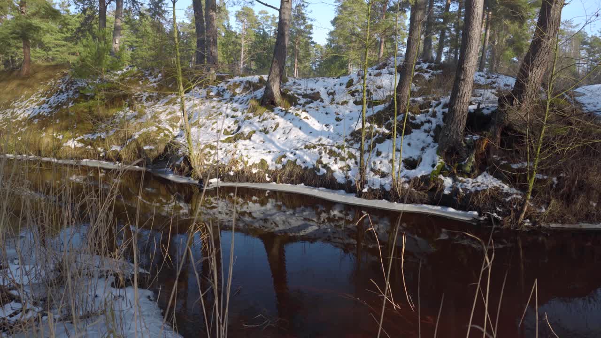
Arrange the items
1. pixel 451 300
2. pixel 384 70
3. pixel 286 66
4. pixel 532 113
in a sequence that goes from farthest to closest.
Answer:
1. pixel 286 66
2. pixel 384 70
3. pixel 532 113
4. pixel 451 300

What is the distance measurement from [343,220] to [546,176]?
14.2 ft

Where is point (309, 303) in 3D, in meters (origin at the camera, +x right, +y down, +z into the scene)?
(0.12, 1.76, 3.98)

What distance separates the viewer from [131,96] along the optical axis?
1413cm

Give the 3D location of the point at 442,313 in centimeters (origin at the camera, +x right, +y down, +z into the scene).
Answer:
(180, 185, 387)

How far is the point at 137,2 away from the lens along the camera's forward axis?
16.4m

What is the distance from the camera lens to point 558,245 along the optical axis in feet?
18.5

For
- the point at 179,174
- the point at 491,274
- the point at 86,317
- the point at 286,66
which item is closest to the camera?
the point at 86,317

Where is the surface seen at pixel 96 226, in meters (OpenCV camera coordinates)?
(-1.82, 0.51, 2.71)

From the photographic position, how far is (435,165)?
763 cm

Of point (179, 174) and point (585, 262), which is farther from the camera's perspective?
point (179, 174)

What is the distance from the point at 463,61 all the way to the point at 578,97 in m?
3.85

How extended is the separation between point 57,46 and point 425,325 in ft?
128

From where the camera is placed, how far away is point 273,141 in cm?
1038

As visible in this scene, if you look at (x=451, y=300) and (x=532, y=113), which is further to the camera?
(x=532, y=113)

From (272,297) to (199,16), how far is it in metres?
12.2

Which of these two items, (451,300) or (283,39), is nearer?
(451,300)

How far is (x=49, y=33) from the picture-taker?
85.1 feet

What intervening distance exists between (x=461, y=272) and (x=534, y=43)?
5.33 metres

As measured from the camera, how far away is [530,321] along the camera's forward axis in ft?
12.4

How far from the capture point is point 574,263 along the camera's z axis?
5.11 metres

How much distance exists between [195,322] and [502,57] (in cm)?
2832

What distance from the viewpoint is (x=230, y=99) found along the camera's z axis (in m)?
12.7
